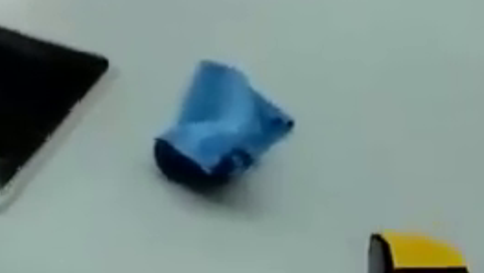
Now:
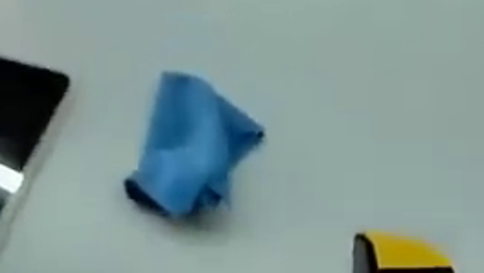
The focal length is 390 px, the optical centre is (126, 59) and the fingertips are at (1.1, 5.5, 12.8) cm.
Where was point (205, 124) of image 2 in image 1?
[238, 105]
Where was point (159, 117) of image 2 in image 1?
[194, 94]
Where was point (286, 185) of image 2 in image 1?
[311, 174]
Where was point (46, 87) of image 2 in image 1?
[84, 68]
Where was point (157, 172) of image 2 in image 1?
[189, 135]
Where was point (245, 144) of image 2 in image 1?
[275, 130]
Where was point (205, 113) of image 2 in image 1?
[239, 97]
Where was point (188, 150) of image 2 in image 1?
[221, 122]
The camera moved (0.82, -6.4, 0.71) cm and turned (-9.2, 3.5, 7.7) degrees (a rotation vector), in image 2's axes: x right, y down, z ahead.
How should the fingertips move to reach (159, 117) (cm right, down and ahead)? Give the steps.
In image 1: (194, 94)
Lens distortion: small
With the camera's turn undone = (194, 94) rotated by (9.2, -3.5, -7.7) degrees = (170, 24)
Disparity in y = 24 - 117 = -93 px
Pixels from centre = 24 - 59 = -35 px
Depth = (focal length * move down - pixels from centre * move ahead) / disparity = (390 * (-6.4) - (-35) * 0.71) / (-93) = (-2496 - (-24.85)) / (-93) = -2471.15 / (-93) = 26.6 cm
Right of the camera = (x - centre x) * depth / focal length = (159 - 126) * 26.6 / 390 = 2.3 cm
Down from the camera = (y - centre y) * depth / focal length = (117 - 59) * 26.6 / 390 = 4.0 cm
Offset = (right, down, depth) - fingertips = (2.3, 4.0, 26.6) - (1.1, 5.5, 12.8) = (1.2, -1.5, 13.8) cm
Between the fingers? no
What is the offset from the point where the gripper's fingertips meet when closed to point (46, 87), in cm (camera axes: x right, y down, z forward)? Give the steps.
In image 1: (84, 68)
Lens distortion: small
With the camera's turn undone = (84, 68) rotated by (9.2, -3.5, -7.7) degrees = (57, 12)
Disparity in y = 12 - 87 = -75 px
Pixels from centre = 12 - 59 = -47 px
Depth = (focal length * move down - pixels from centre * move ahead) / disparity = (390 * (-6.4) - (-47) * 0.71) / (-75) = (-2496 - (-33.37)) / (-75) = -2462.63 / (-75) = 32.8 cm
Right of the camera ~ -6.9 cm
Down from the camera ~ 2.4 cm
Offset = (right, down, depth) - fingertips = (-6.9, 2.4, 32.8) - (1.1, 5.5, 12.8) = (-8.0, -3.1, 20.0) cm
Between the fingers? no
